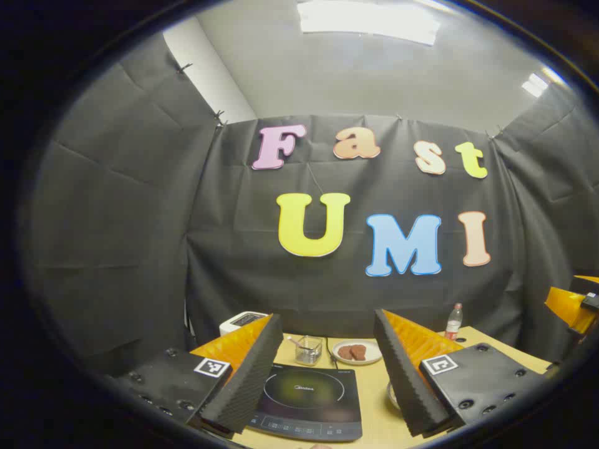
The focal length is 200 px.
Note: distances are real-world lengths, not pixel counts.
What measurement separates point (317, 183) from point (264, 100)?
2077 mm

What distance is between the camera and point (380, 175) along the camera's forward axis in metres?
0.93

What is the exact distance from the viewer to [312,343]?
25.08 inches

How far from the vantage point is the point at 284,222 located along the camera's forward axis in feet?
3.12

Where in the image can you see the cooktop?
[309,402]

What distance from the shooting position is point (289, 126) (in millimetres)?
1110

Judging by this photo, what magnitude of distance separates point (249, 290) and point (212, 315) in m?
0.30

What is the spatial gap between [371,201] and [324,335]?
0.78m

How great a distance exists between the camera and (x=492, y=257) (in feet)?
2.21

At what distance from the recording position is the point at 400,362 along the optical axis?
2.65 inches

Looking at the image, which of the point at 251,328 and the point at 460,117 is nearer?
the point at 251,328

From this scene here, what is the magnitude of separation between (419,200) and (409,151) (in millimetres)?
337

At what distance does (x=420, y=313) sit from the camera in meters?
0.72

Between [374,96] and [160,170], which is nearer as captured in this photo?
[160,170]

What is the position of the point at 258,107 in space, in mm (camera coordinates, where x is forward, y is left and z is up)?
(2271, 624, 1815)

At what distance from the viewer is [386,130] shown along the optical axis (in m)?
0.98

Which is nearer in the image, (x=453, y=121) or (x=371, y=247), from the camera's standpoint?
(x=371, y=247)

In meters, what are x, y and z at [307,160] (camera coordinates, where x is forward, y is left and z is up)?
(1.018, -0.035, 0.388)
